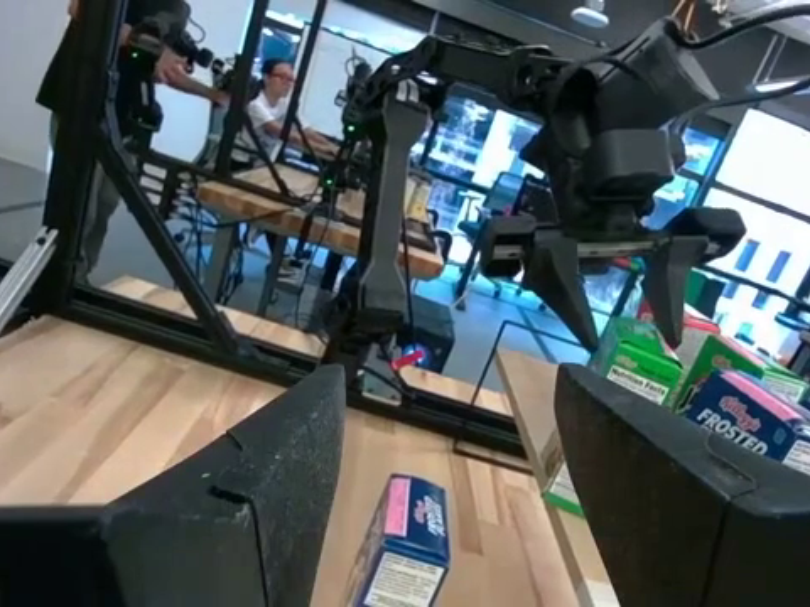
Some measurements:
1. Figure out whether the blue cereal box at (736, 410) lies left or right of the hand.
right
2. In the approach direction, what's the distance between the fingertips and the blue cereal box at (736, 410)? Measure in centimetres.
17.8
